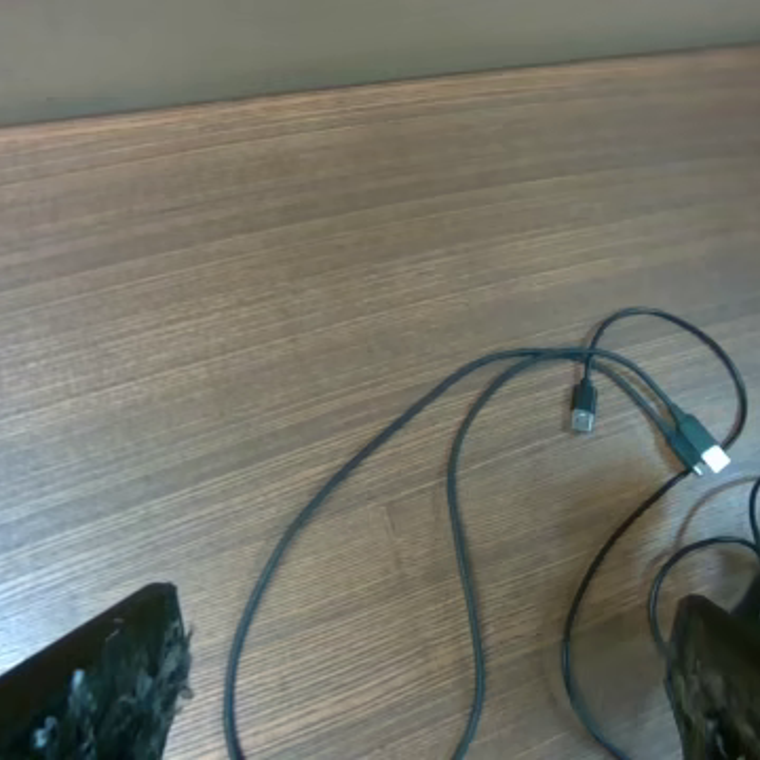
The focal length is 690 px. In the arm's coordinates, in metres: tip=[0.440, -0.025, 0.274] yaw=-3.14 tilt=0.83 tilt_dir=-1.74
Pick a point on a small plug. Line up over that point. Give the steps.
Small plug: pixel (583, 397)
Going straight down, the gripper lands at: (328, 631)
Offset right in the picture ≈ 0.150 m
Offset up in the picture ≈ 0.141 m
Picture right, in the arm's axes = (cos(yaw), sin(yaw)) = (cos(-3.14), sin(-3.14)) = (-1.000, -0.002)
Picture up, in the arm's axes = (-sin(yaw), cos(yaw)) = (0.002, -1.000)
Move = offset right × picture right + offset up × picture up = 0.150 × (-1.000, -0.002) + 0.141 × (0.002, -1.000) = (-0.150, -0.141) m
Target = tip + move = (0.440, -0.025) + (-0.150, -0.141) = (0.290, -0.166) m
Length of the move = √((-0.150)² + (-0.141)²) = 0.206 m
Lined up to begin with (within 0.02 m)? 0.206 ≥ 0.02, so no
